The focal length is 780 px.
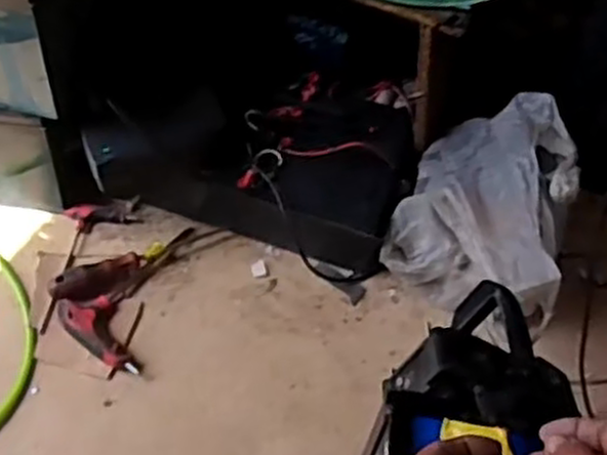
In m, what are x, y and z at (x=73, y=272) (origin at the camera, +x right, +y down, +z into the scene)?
(-0.268, 0.052, 0.914)

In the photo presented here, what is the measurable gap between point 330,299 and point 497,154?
267mm

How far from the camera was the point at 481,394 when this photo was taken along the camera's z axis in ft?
1.829

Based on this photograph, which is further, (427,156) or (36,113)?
(427,156)

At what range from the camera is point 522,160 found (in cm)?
83.3

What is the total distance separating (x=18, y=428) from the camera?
0.831 m

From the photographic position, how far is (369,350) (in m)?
0.916

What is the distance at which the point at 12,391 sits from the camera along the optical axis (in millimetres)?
850

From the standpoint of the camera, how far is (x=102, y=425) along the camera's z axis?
0.840 metres

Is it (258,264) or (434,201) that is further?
(258,264)

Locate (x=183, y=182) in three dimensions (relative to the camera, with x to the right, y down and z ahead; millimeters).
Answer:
(-159, -59, 1028)

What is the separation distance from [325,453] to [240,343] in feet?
0.517

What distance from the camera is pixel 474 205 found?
0.877 metres

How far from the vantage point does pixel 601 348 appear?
0.946m

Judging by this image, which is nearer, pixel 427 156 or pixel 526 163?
pixel 526 163

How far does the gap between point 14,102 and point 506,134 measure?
54.8 cm

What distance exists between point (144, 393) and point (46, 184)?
299mm

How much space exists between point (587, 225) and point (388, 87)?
0.326 metres

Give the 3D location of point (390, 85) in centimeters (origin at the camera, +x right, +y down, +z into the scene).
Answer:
(11.7, -19.2, 104.6)

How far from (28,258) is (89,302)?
11.1 centimetres

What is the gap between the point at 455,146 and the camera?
38.64 inches
